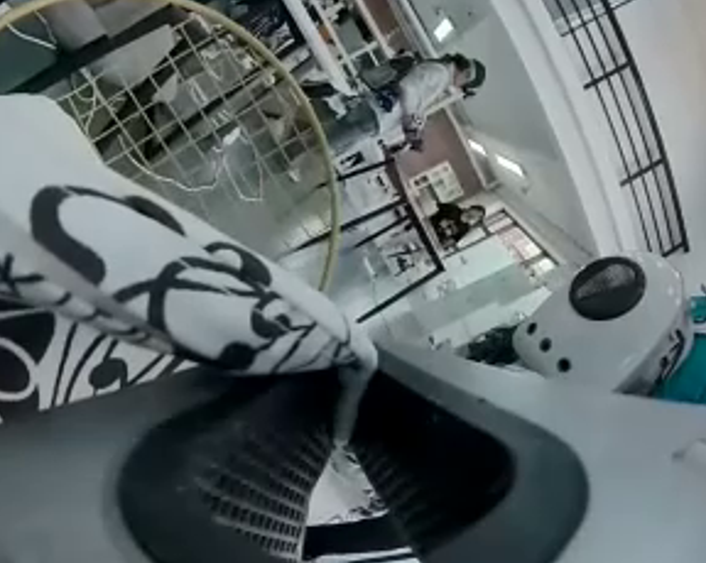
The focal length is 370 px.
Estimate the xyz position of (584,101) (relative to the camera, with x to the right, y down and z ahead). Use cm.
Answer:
(238.3, -165.9, 309.8)

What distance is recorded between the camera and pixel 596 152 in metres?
3.353

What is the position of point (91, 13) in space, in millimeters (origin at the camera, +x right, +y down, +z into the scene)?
(-408, -383, 387)

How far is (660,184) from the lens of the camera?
12.097 feet

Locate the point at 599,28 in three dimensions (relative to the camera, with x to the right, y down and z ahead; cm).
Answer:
(267.6, -244.4, 287.1)

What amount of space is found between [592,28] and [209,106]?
4145 millimetres

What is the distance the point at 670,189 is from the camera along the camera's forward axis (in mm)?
3717

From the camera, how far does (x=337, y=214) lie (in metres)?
0.556

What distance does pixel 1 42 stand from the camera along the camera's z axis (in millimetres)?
631

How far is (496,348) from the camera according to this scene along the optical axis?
423.8cm

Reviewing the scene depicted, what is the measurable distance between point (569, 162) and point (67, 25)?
4209 mm

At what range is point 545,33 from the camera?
9.131ft

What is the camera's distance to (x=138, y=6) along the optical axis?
1.301 ft

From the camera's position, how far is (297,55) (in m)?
0.955
